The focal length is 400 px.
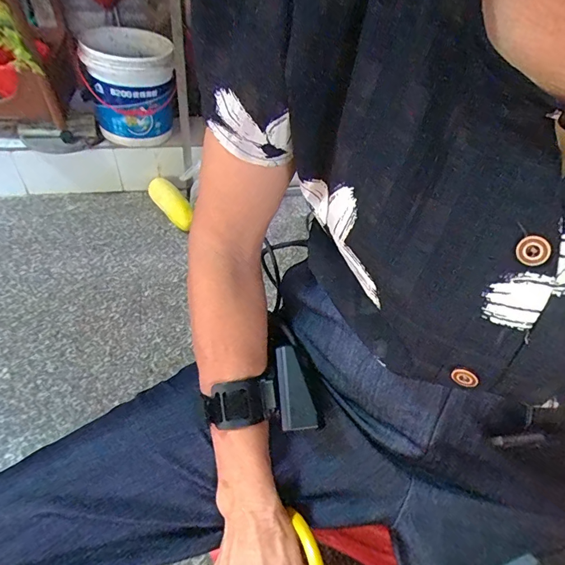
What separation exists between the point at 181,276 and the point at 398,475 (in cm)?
84.3

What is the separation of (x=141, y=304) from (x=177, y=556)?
744 millimetres

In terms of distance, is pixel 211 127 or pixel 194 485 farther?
pixel 194 485

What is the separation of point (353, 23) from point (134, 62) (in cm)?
93.2

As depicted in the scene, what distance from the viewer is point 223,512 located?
0.322 metres

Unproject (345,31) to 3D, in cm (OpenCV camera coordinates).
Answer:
(3.0, -11.7, 18.8)

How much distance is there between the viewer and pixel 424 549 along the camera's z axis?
0.328 m

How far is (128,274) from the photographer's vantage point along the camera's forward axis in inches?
41.79

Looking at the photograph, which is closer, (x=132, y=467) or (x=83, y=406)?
(x=132, y=467)

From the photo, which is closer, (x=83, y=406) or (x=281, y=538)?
(x=281, y=538)

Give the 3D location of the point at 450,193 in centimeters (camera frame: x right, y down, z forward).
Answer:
(8.1, -4.3, 19.4)

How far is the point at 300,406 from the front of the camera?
0.325 m

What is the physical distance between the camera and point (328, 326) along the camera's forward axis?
341mm

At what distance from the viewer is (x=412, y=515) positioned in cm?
33.3

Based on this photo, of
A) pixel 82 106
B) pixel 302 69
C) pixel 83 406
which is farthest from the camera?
pixel 82 106

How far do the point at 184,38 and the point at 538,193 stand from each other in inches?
37.74

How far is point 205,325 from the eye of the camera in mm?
329

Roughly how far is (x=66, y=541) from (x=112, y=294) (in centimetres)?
76.8

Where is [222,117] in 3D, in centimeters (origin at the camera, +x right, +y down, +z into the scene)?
(-3.7, -10.2, 24.8)

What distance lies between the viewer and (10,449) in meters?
0.759

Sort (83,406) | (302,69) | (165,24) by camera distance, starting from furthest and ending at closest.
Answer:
1. (165,24)
2. (83,406)
3. (302,69)

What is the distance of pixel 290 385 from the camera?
0.331 meters
